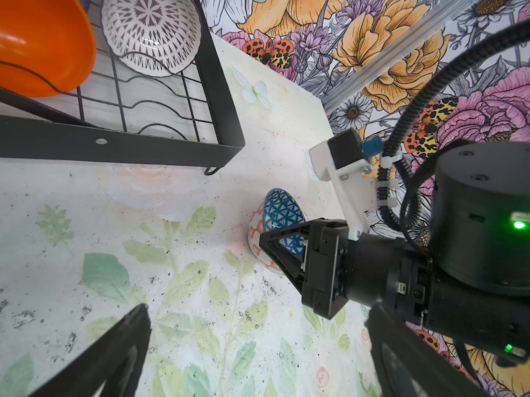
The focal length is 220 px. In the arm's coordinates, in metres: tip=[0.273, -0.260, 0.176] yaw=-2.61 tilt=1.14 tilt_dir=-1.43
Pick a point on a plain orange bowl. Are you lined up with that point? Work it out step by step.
Plain orange bowl: pixel (37, 35)
Going straight down, the gripper lands at: (145, 325)
Offset right in the image ≈ -0.152 m
Offset up in the image ≈ 0.203 m
Image right, in the arm's axes = (cos(yaw), sin(yaw)) = (cos(-2.61), sin(-2.61)) = (-0.862, -0.507)
Image up, in the arm's axes = (-sin(yaw), cos(yaw)) = (0.507, -0.862)
Move = offset right × image right + offset up × image up = -0.152 × (-0.862, -0.507) + 0.203 × (0.507, -0.862) = (0.234, -0.098) m
New position = tip + move = (0.273, -0.260) + (0.234, -0.098) = (0.507, -0.358) m
Length of the move = √(0.234² + (-0.098)²) = 0.254 m
Lined up (within 0.02 m)? 0.254 ≥ 0.02, so no
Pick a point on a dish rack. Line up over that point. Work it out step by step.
Dish rack: pixel (134, 117)
Going straight down, the gripper lands at: (145, 325)
Offset right in the image ≈ -0.065 m
Offset up in the image ≈ 0.198 m
Image right, in the arm's axes = (cos(yaw), sin(yaw)) = (cos(-2.61), sin(-2.61)) = (-0.862, -0.507)
Image up, in the arm's axes = (-sin(yaw), cos(yaw)) = (0.507, -0.862)
Move = offset right × image right + offset up × image up = -0.065 × (-0.862, -0.507) + 0.198 × (0.507, -0.862) = (0.156, -0.138) m
New position = tip + move = (0.273, -0.260) + (0.156, -0.138) = (0.429, -0.398) m
Length of the move = √(0.156² + (-0.138)²) = 0.208 m
Already lined up (within 0.02 m)? 0.208 ≥ 0.02, so no
